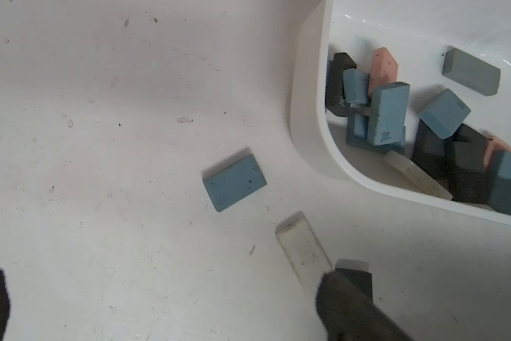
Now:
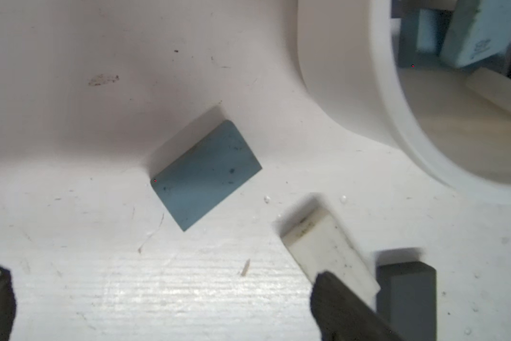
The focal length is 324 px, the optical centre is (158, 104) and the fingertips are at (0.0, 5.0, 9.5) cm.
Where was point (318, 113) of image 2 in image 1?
[301, 161]
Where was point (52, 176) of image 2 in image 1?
[148, 167]
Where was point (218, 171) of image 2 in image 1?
[242, 179]
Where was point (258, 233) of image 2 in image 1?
[261, 227]
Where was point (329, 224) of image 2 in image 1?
[304, 226]
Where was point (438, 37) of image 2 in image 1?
[365, 129]
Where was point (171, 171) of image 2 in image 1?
[217, 174]
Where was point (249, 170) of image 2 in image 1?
[260, 183]
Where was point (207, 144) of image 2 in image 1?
[237, 164]
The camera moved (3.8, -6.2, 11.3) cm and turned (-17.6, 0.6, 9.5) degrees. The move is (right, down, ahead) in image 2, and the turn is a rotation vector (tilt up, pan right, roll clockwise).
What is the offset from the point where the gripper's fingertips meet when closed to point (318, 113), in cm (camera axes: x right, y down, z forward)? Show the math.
Same point in image 1: (301, 161)
Lens distortion: small, but non-square pixels can throw off triangulation
Estimated depth ~ 15.3 cm
Right of the camera = (x - centre x) * depth / focal length = (318 - 158) * 15.3 / 324 = 7.6 cm
Down from the camera = (y - centre y) * depth / focal length = (113 - 104) * 15.3 / 324 = 0.4 cm
Offset = (right, down, depth) - fingertips = (7.6, 0.4, 15.3) - (0.0, 5.0, 9.5) = (7.6, -4.6, 5.8) cm
Between the fingers? no
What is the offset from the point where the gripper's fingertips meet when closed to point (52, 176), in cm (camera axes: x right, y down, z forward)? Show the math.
Same point in image 1: (148, 167)
Lens distortion: small
Without the rotation = (148, 167) rotated by (17.6, -0.6, -9.5) degrees = (147, 68)
Parallax in y = 68 - 176 = -108 px
Pixels from centre = 68 - 104 = -36 px
Depth = (focal length * move down - pixels from centre * move ahead) / parallax = (324 * (-6.2) - (-36) * 11.3) / (-108) = (-2008.8 - (-406.8)) / (-108) = -1602 / (-108) = 14.8 cm
Right of the camera ~ -4.8 cm
Down from the camera ~ 3.1 cm
Offset = (right, down, depth) - fingertips = (-4.8, 3.1, 14.8) - (0.0, 5.0, 9.5) = (-4.8, -1.9, 5.3) cm
Between the fingers? no
